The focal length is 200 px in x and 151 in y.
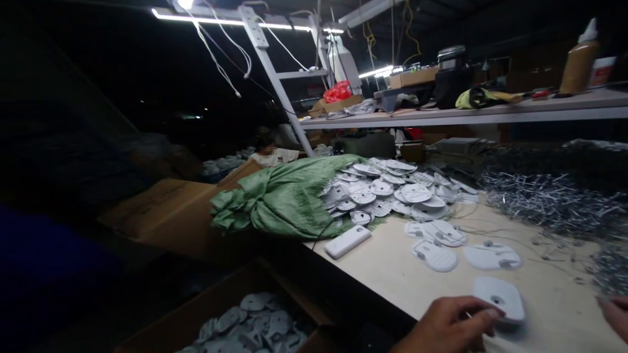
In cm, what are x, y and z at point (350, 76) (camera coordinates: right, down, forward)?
(21.0, -77.1, 109.9)

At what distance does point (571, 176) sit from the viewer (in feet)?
1.297

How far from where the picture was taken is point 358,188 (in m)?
0.770

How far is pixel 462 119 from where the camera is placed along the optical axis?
1.463 ft

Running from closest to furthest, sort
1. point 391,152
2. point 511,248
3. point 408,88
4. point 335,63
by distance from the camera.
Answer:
point 511,248 → point 408,88 → point 335,63 → point 391,152

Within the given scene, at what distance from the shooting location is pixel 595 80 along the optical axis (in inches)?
12.30

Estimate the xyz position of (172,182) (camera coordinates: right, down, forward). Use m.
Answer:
(-0.748, 0.039, 1.324)

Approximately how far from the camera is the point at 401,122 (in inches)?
23.83

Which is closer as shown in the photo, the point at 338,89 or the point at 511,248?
the point at 511,248

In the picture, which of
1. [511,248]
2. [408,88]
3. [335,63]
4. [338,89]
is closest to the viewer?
[511,248]

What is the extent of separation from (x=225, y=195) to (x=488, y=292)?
875mm

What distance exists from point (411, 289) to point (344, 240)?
0.249 metres

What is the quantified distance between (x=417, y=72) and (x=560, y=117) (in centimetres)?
41.6

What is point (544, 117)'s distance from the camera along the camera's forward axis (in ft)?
1.054

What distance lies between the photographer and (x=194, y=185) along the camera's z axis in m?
1.213

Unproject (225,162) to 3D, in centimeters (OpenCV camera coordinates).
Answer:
(-138.4, -31.7, 368.9)

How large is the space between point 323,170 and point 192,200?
2.075 feet

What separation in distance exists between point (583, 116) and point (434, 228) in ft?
1.663

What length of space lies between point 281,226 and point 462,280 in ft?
1.843

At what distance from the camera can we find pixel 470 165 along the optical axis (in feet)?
2.810

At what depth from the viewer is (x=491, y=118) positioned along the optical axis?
394mm

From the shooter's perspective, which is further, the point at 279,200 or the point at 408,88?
the point at 279,200

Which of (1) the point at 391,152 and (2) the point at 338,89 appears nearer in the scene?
(2) the point at 338,89
